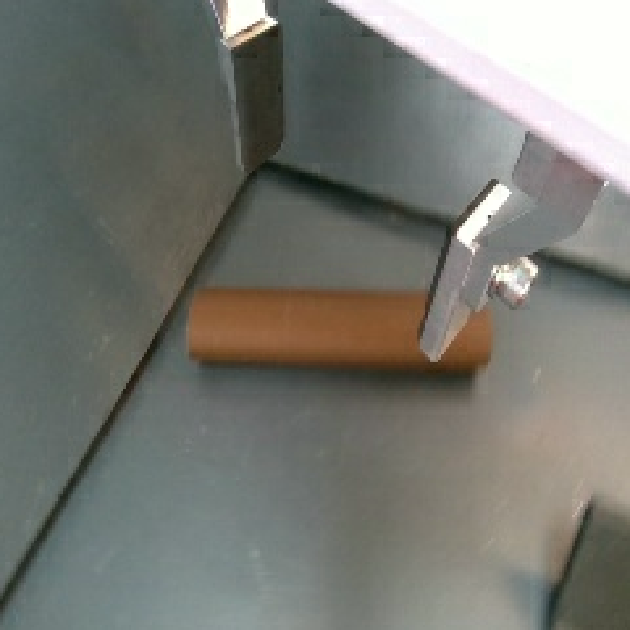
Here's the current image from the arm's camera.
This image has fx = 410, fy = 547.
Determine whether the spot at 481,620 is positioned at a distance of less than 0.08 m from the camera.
no

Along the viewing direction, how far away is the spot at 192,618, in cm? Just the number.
16.8

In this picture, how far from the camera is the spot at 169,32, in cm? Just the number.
24.9

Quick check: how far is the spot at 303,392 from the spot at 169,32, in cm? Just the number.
18.4

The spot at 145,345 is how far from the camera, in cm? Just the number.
21.9

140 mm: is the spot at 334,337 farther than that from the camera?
yes

